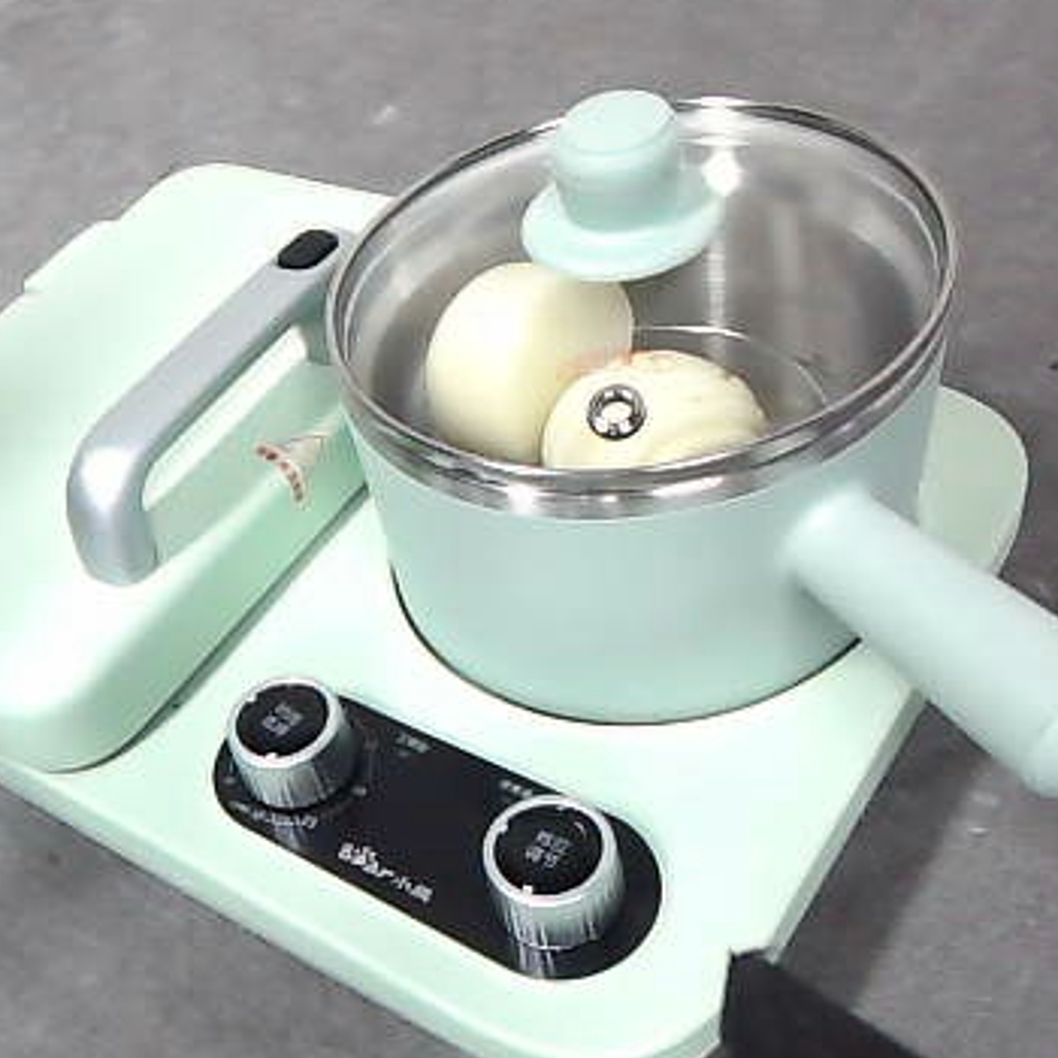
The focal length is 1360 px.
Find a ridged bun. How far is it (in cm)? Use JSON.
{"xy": [654, 409], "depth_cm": 35.0}
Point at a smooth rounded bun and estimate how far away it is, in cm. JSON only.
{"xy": [524, 352], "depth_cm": 37.8}
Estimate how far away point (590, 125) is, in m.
0.311
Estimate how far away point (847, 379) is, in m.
0.365
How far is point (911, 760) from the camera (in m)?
0.410
